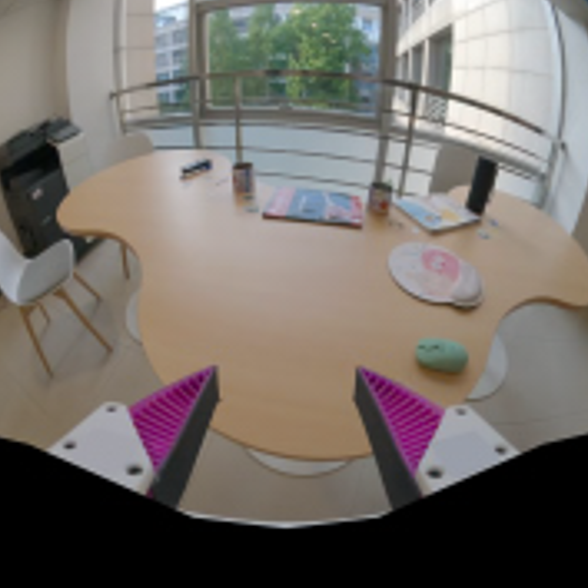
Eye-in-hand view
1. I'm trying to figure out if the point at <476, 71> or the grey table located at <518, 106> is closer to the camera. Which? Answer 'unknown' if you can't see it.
unknown
2. Give the pixel coordinates of any cup. Answer 'unknown' if you can't see it.
<244, 184>
3. is there a large wooden table here
(Y/N)
Y
